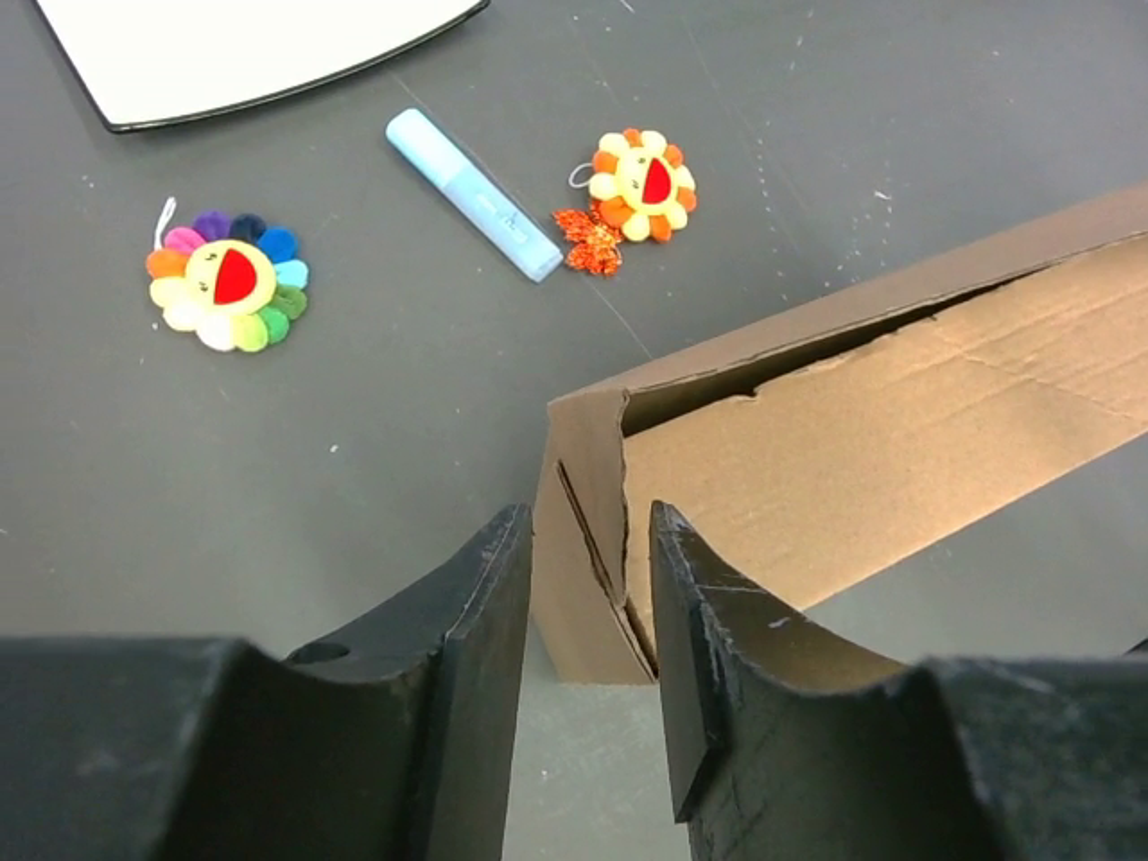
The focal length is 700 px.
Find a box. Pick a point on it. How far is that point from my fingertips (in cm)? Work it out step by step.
Where the fingertips would meet: at (587, 522), depth ≈ 14.9 cm
Box: at (1001, 341), depth ≈ 21.6 cm
Ahead = object depth − fingertip depth = 21.6 − 14.9 = 6.7 cm
Right of the fingertips ≈ 12.9 cm
Down from the fingertips ≈ -4.7 cm
Total distance = √(ahead² + right² + down²) = √(6.7² + 12.9² + (-4.7)²) = 15.3 cm
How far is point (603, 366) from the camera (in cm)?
38.3
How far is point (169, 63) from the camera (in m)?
0.360
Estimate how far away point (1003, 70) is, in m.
0.503
